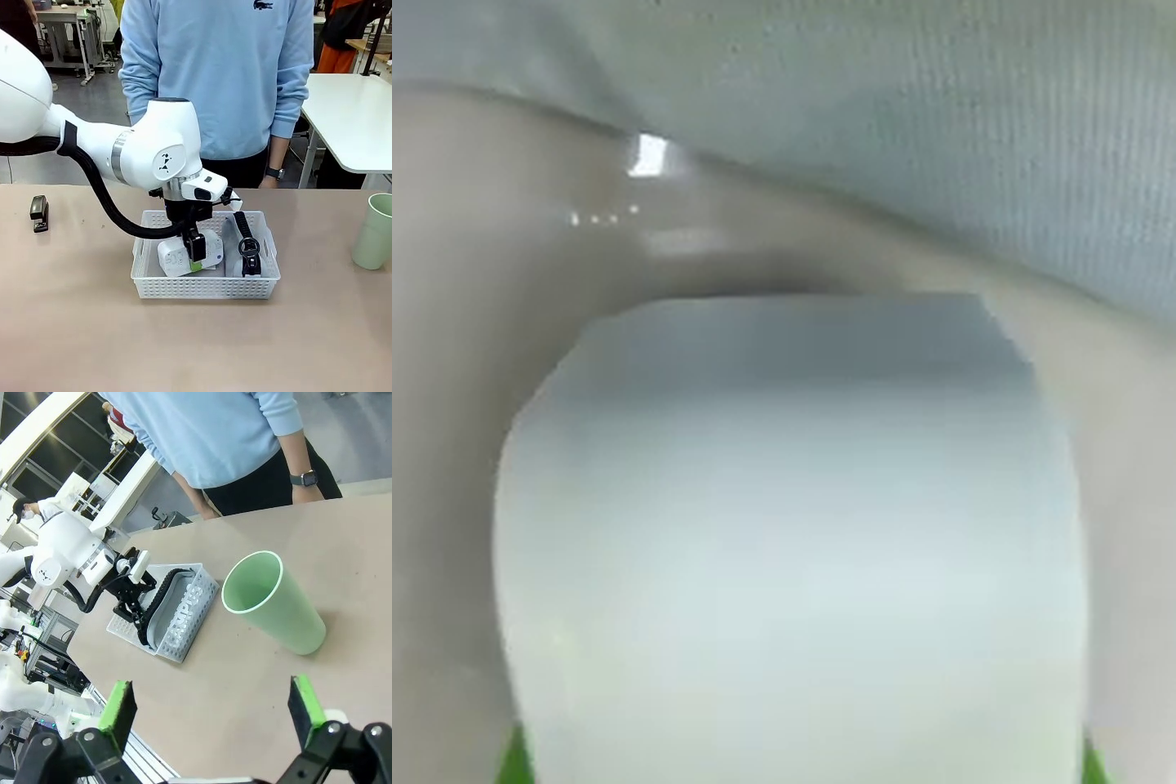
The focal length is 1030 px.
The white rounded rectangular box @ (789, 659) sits 8.2 cm from the camera.
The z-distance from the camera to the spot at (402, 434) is 14.3 cm.
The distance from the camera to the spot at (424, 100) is 13.7 cm.
